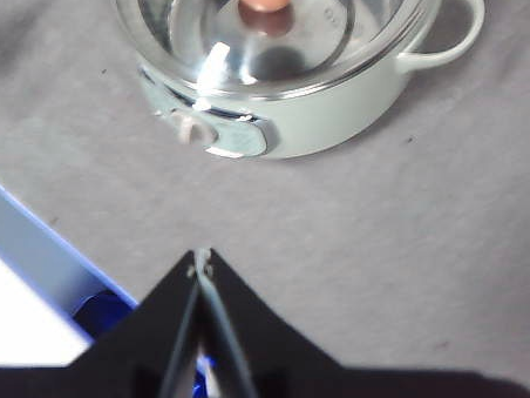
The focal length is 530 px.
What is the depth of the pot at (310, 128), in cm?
36.9
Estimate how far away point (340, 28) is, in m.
0.471
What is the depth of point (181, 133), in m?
0.403
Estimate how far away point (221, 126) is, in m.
0.386
